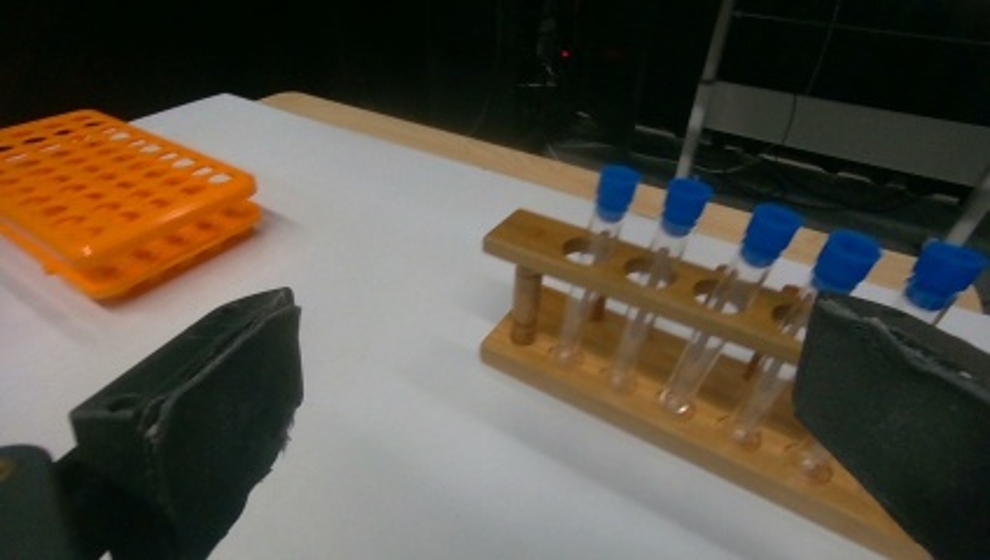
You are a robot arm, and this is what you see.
**Question:** Which border of the frame, right or left, lies nearest the blue cap @ 774,222?
**Answer:** right

**Question:** Were this image turned on its side clockwise, would the blue-capped test tube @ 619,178 be shown above or below the blue cap @ 774,222?
**Answer:** above

